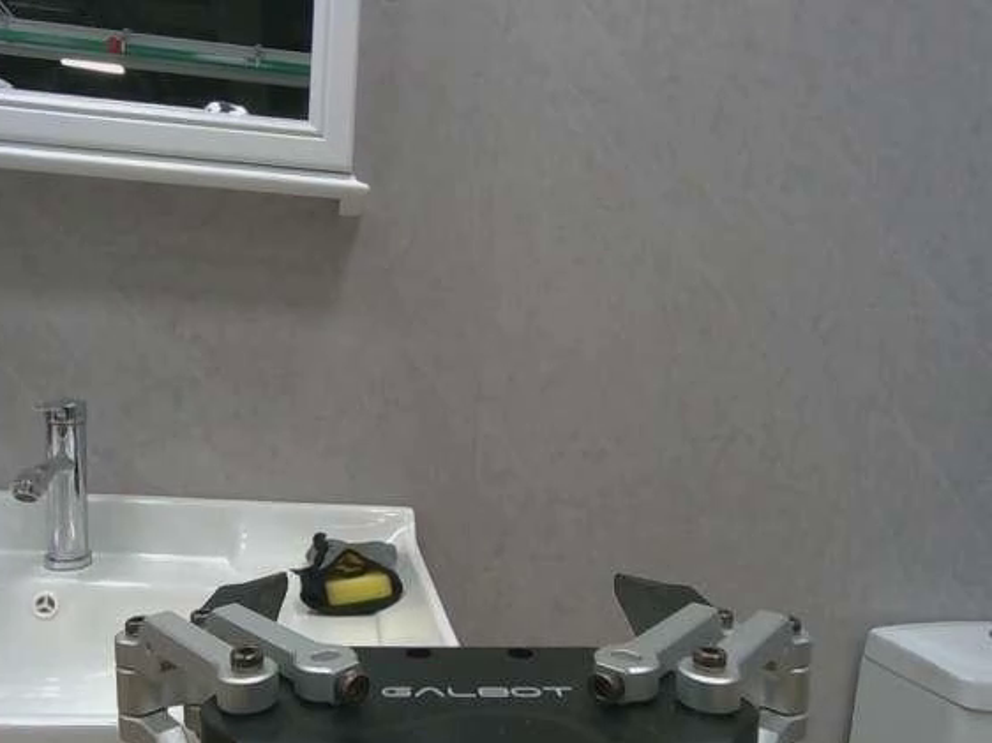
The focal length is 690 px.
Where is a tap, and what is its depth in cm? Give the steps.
Location: (57, 480)
Endpoints: (46, 403), (52, 569)
Apparent span = √((52 − 46)² + (569 − 403)²) = 166 px
Actual span ≈ 18.6 cm
Depth = focal length × actual span / apparent span = 690 × 18.6 / 166 = 77.3 cm
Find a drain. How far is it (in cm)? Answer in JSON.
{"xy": [45, 604], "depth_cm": 71.5}
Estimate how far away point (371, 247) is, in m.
0.840
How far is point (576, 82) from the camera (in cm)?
84.7
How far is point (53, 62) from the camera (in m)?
0.705
